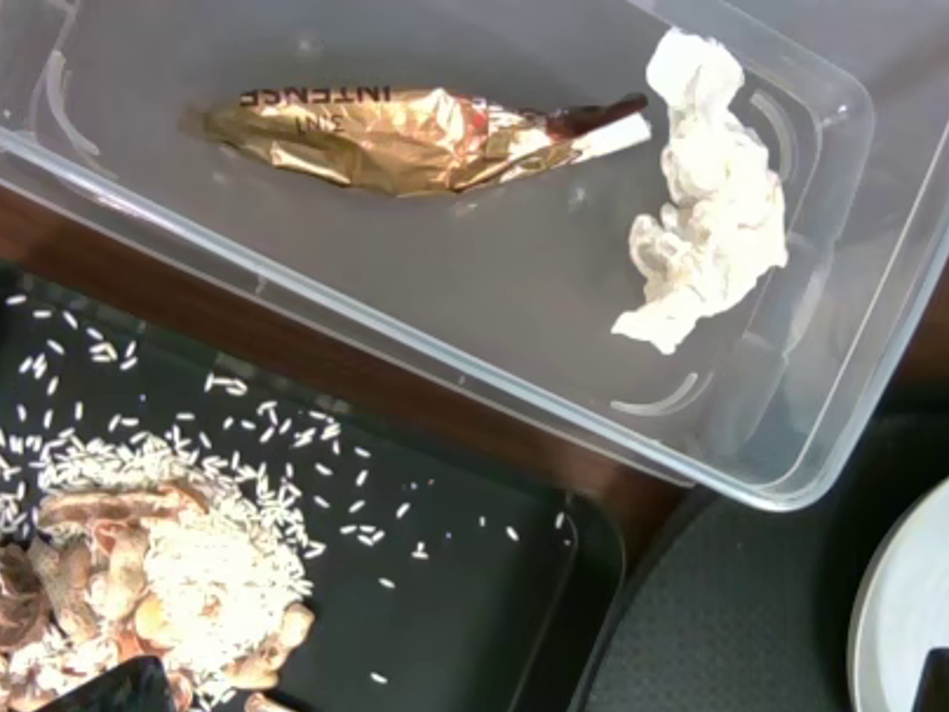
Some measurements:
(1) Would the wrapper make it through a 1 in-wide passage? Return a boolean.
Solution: false
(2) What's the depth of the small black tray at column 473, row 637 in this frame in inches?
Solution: 12.3
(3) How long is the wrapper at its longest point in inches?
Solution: 6.0
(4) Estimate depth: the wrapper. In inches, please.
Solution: 11.0
